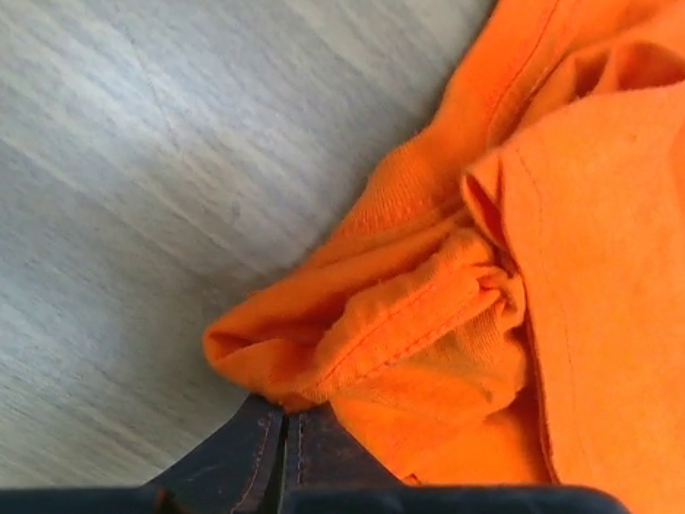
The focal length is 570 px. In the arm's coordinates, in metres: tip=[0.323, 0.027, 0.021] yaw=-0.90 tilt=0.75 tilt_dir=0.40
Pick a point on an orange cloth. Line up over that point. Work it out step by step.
Orange cloth: at (584, 194)
Spot straight below the gripper: (285, 376)
Error right in the picture ≈ 0.069 m
Error up in the picture ≈ 0.049 m
Picture right, in the arm's axes = (cos(yaw), sin(yaw)) = (cos(-0.90), sin(-0.90)) = (0.622, -0.783)
Picture up, in the arm's axes = (-sin(yaw), cos(yaw)) = (0.783, 0.622)
Move = error right × picture right + error up × picture up = 0.069 × (0.622, -0.783) + 0.049 × (0.783, 0.622) = (0.081, -0.024) m
Target = tip + move = (0.323, 0.027) + (0.081, -0.024) = (0.404, 0.003) m
Length of the move = √(0.081² + (-0.024)²) = 0.084 m
Lined up already (within 0.02 m)? 0.084 ≥ 0.02, so no
